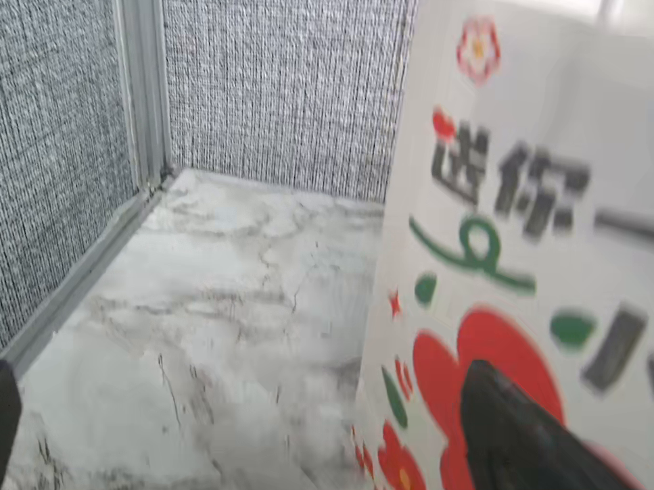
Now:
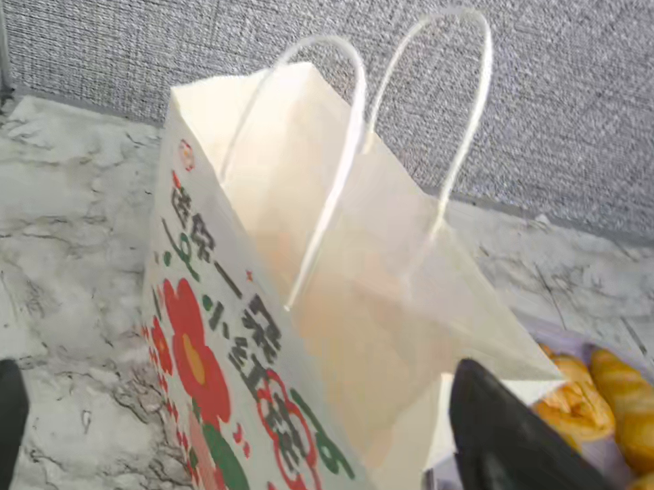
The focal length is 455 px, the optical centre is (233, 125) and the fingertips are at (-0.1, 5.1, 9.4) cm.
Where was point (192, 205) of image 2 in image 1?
[496, 144]
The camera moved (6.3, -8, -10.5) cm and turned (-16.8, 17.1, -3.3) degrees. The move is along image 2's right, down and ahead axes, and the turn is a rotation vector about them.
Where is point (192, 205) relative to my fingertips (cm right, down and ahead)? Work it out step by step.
In image 1: (496, 144)
Lens distortion: small
With the camera's turn undone = (496, 144) rotated by (16.8, -17.1, 3.3) degrees = (343, 23)
Parallax in y = 23 - 205 = -182 px
Pixels from centre = 23 - 125 = -102 px
Depth = (focal length × move down - pixels from centre × move ahead) / parallax = (455 × (-8) - (-102) × (-10.5)) / (-182) = (-3640 - 1071) / (-182) = -4711 / (-182) = 25.9 cm
Right of the camera ≈ -2.3 cm
Down from the camera ≈ 4.3 cm
Offset = (right, down, depth) - fingertips = (-2.3, 4.3, 25.9) - (-0.1, 5.1, 9.4) = (-2.2, -0.8, 16.5) cm
Between the fingers? no
